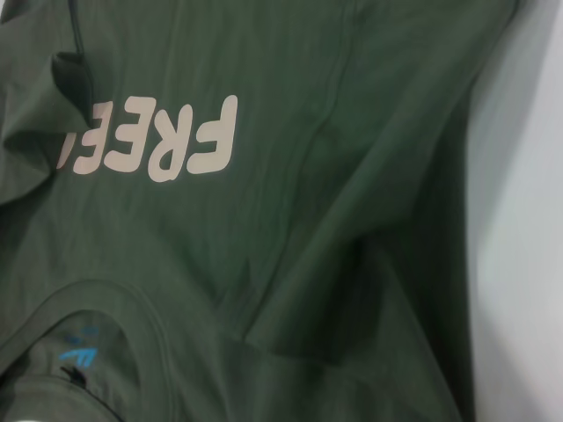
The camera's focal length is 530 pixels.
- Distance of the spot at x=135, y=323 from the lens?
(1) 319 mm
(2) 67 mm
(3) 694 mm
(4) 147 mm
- (1)
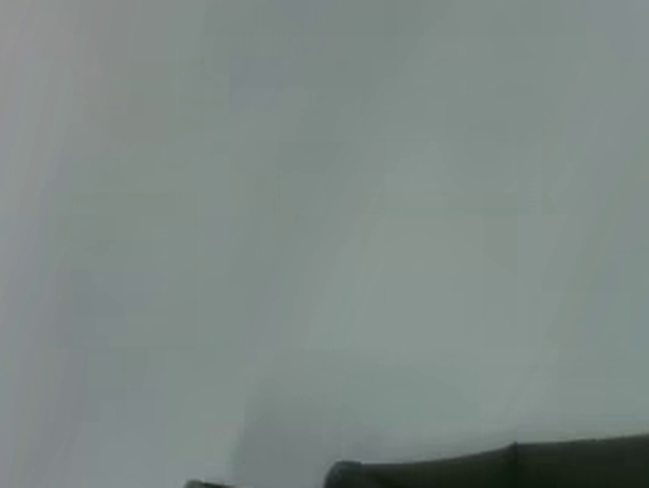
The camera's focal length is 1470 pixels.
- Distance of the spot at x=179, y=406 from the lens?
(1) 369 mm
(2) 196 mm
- (1)
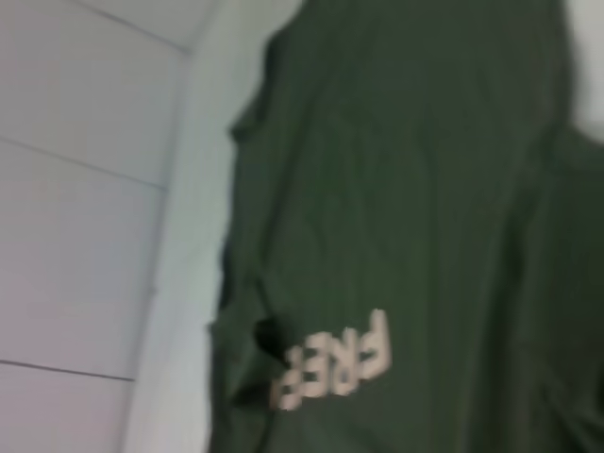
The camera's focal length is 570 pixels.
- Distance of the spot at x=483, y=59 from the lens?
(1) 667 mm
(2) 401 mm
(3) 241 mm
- (2)
